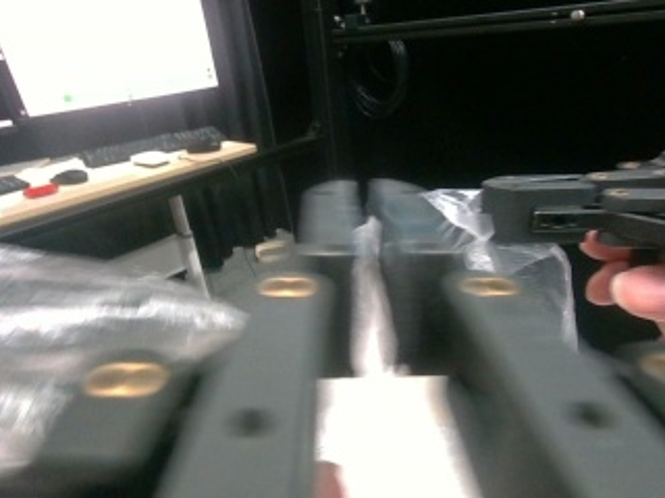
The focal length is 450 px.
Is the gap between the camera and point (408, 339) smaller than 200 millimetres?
yep
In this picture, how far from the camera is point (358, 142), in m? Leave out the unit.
1.402
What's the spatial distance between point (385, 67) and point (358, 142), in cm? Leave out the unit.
24.1
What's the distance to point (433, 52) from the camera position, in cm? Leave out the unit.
115.4
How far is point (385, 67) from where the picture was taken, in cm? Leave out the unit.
124.8
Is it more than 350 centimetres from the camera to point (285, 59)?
nope
